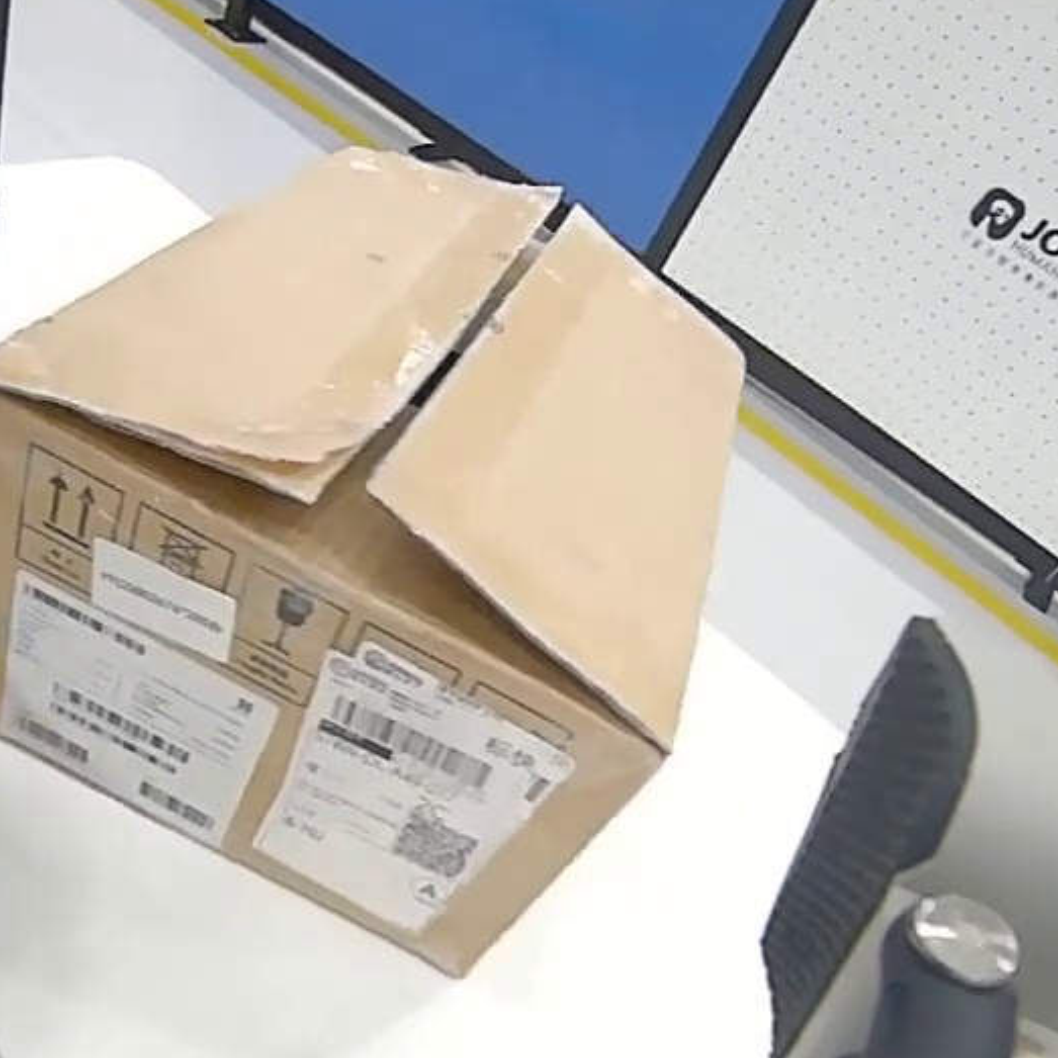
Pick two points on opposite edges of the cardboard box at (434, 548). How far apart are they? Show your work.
Real size ≈ 23.1 cm
Endpoints: (20, 333), (685, 678)
Apparent size = √((685 − 20)² + (678 − 333)²) = 749 px
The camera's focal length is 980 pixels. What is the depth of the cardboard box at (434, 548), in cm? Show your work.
Distance from the camera = focal length × real size ÷ apparent size = 980 × 23.1 ÷ 749 = 30.2 cm
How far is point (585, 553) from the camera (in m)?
0.317
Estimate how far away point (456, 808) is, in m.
0.327
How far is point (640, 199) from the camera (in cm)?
234.9
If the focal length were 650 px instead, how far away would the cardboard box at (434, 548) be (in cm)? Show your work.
Distance from the camera = focal length × real size ÷ apparent size = 650 × 23.1 ÷ 749 = 20.0 cm
